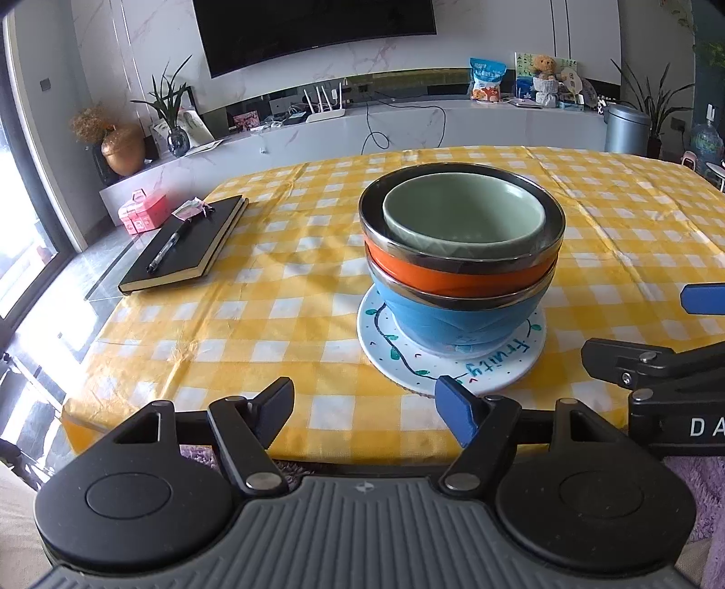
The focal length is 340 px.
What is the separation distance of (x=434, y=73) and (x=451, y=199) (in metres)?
1.645

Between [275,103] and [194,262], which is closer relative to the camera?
[194,262]

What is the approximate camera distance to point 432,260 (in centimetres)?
14.9

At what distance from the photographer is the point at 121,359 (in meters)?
0.281

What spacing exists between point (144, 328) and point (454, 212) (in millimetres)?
327

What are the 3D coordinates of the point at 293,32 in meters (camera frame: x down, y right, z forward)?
(-1.280, -0.333, 1.197)

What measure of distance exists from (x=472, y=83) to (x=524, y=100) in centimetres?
27.8

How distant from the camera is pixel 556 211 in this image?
0.163 metres

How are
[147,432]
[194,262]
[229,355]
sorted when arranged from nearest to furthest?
[147,432]
[229,355]
[194,262]

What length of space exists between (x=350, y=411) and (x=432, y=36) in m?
1.742

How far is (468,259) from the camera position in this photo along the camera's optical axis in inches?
5.65

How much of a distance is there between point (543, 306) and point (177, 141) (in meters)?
1.939

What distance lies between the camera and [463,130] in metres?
1.363

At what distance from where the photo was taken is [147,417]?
7.8 cm

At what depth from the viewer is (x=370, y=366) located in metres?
0.239

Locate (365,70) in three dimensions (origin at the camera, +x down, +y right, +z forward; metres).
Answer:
(-1.163, 0.011, 1.403)

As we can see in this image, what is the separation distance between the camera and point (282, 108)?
5.094 ft

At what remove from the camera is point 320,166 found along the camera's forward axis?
0.588 m

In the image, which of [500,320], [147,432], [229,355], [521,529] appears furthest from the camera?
[229,355]

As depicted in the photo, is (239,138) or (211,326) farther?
(239,138)

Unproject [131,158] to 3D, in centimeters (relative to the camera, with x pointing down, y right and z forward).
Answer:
(-86.7, -139.3, 154.3)

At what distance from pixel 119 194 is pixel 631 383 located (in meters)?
2.349
